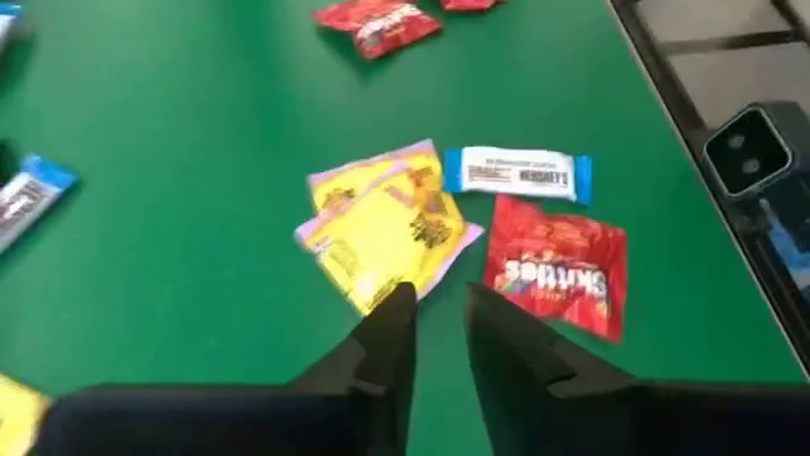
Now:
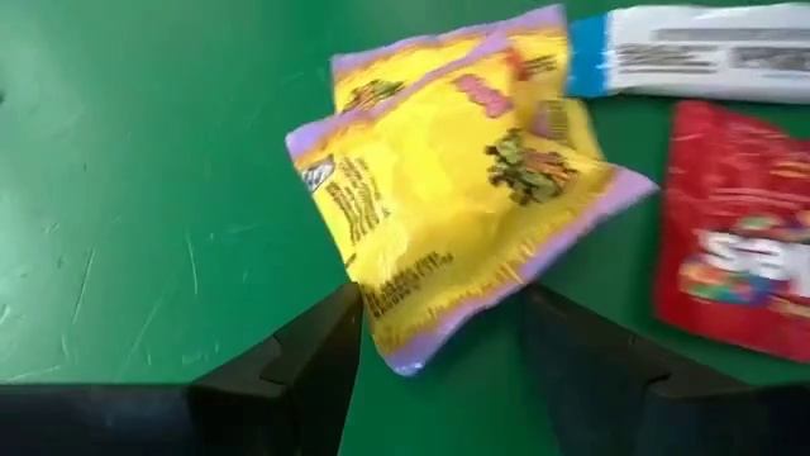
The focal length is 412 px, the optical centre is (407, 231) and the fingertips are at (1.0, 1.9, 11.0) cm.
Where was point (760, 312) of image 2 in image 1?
[526, 295]
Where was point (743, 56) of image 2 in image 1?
[522, 174]
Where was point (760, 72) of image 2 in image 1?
[529, 182]
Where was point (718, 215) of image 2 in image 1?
[511, 252]
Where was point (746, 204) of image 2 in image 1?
[522, 246]
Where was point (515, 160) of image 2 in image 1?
[423, 227]
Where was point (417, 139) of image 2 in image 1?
[371, 222]
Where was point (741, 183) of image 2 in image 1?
[521, 236]
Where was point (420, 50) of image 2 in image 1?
[359, 169]
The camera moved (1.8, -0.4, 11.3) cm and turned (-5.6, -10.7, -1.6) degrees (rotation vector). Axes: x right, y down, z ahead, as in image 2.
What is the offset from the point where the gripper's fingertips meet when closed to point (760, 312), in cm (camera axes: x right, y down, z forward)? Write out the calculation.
Match in image 1: (526, 295)
Lens distortion: small
With the camera's turn undone = (526, 295) rotated by (5.6, 10.7, 1.6) degrees = (612, 262)
Disparity in x = 612 - 760 = -148 px
Pixels from centre = 612 - 407 = 205 px
Depth = (focal length × move right - pixels from centre × move ahead) / disparity = (412 × 1.8 - 205 × 11.3) / (-148) = (741.6 - 2316.5) / (-148) = -1574.9 / (-148) = 10.6 cm
Right of the camera = (x - centre x) × depth / focal length = (760 - 407) × 10.6 / 412 = 9.1 cm
Down from the camera = (y - centre y) × depth / focal length = (312 - 231) × 10.6 / 412 = 2.1 cm
Offset = (right, down, depth) - fingertips = (9.1, 2.1, 10.6) - (1.0, 1.9, 11.0) = (8.1, 0.2, -0.4) cm
Would the fingertips close on that exact spot? no
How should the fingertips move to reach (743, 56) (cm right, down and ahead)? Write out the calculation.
Match in image 1: (522, 174)
Lens distortion: small
With the camera's turn undone = (522, 174) rotated by (5.6, 10.7, 1.6) degrees = (616, 131)
Disparity in x = 616 - 743 = -127 px
Pixels from centre = 616 - 407 = 209 px
Depth = (focal length × move right - pixels from centre × move ahead) / disparity = (412 × 1.8 - 209 × 11.3) / (-127) = (741.6 - 2361.7) / (-127) = -1620.1 / (-127) = 12.8 cm
Right of the camera ≈ 10.6 cm
Down from the camera ≈ -5.5 cm
Offset = (right, down, depth) - fingertips = (10.6, -5.5, 12.8) - (1.0, 1.9, 11.0) = (9.6, -7.4, 1.8) cm
Would the fingertips close on that exact spot? no
